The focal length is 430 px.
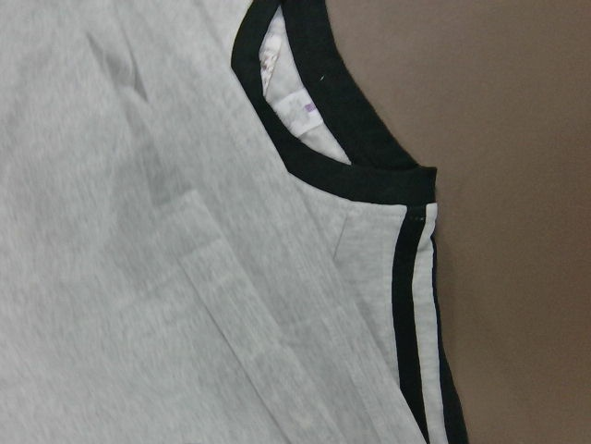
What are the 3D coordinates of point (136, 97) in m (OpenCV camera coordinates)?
(-0.106, -0.082, 0.283)

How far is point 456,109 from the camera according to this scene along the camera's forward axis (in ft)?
0.81

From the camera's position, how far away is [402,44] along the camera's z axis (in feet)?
0.84

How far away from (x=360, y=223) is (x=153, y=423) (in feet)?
0.56

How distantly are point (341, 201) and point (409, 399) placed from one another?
0.11 meters

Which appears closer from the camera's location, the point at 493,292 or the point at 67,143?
the point at 493,292

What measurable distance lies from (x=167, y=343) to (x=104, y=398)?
0.172ft

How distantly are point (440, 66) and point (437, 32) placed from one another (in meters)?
0.02

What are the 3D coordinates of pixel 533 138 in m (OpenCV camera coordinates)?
(0.131, -0.046, 0.236)

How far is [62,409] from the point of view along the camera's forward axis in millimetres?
264

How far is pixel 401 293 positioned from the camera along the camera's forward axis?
0.24m

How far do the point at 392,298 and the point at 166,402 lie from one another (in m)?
0.15

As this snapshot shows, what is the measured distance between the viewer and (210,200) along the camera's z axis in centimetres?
26.5

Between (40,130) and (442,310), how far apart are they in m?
0.28

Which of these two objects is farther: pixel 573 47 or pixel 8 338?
pixel 8 338

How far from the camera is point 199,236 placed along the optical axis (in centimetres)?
26.3

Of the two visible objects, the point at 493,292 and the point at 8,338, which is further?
the point at 8,338

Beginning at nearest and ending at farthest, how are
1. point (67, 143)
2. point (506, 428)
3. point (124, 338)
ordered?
point (506, 428) → point (124, 338) → point (67, 143)

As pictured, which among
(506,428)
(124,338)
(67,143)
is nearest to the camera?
(506,428)

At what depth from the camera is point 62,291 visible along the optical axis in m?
0.27

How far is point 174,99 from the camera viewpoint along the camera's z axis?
27.8cm

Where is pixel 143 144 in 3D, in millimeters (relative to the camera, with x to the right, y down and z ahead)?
(-99, -49, 277)

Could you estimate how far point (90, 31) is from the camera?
297 mm
